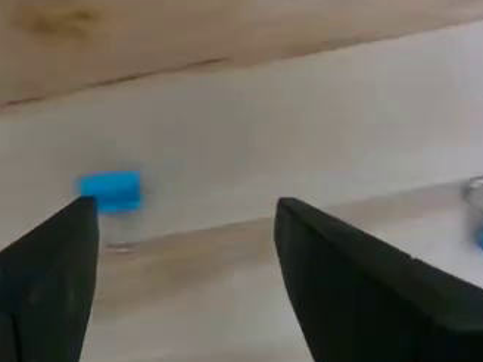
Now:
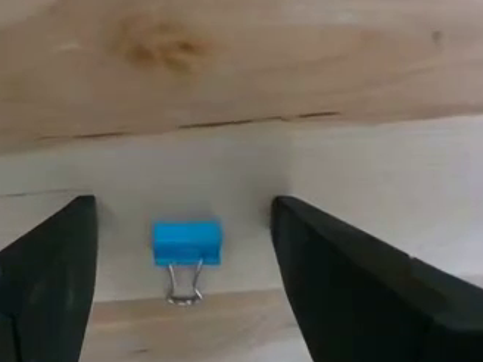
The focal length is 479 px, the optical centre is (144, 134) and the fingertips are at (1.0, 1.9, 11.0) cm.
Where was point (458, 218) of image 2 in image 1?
[347, 144]
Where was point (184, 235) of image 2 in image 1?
[107, 185]
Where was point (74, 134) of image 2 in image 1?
[0, 103]
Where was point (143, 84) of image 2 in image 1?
[51, 53]
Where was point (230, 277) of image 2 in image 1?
[157, 223]
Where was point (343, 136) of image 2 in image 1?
[230, 79]
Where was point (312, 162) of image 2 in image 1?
[209, 106]
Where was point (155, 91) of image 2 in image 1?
[62, 58]
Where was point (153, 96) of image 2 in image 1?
[61, 61]
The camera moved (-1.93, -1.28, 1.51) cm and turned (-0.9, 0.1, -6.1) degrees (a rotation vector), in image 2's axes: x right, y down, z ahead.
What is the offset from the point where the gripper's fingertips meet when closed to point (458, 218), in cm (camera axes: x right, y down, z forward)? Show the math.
In image 1: (347, 144)
Lens distortion: small
Without the rotation = (347, 144) rotated by (0.9, -0.1, 6.1) degrees = (344, 158)
Disparity in x = 344 - 458 = -114 px
Pixels from centre = 344 - 144 = 200 px
Depth = (focal length · move right - pixels from centre · move ahead) / disparity = (479 · (-1.93) - 200 · 1.51) / (-114) = (-924.47 - 302) / (-114) = -1226.47 / (-114) = 10.8 cm
Right of the camera = (x - centre x) · depth / focal length = (458 - 144) · 10.8 / 479 = 7.1 cm
Down from the camera = (y - centre y) · depth / focal length = (218 - 134) · 10.8 / 479 = 1.9 cm
Offset = (right, down, depth) - fingertips = (7.1, 1.9, 10.8) - (1.0, 1.9, 11.0) = (6.1, 0.0, -0.2) cm
Between the fingers? no
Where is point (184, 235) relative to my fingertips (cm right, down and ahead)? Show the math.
In image 1: (107, 185)
Lens distortion: small
Without the rotation = (107, 185) rotated by (0.9, -0.1, 6.1) degrees = (101, 173)
Disparity in x = 101 - 184 = -83 px
Pixels from centre = 101 - 144 = -43 px
Depth = (focal length · move right - pixels from centre · move ahead) / disparity = (479 · (-1.93) - (-43) · 1.51) / (-83) = (-924.47 - (-64.93)) / (-83) = -859.54 / (-83) = 10.4 cm
Right of the camera = (x - centre x) · depth / focal length = (184 - 144) · 10.4 / 479 = 0.9 cm
Down from the camera = (y - centre y) · depth / focal length = (235 - 134) · 10.4 / 479 = 2.2 cm
Offset = (right, down, depth) - fingertips = (0.9, 2.2, 10.4) - (1.0, 1.9, 11.0) = (-0.1, 0.3, -0.6) cm
Between the fingers? yes
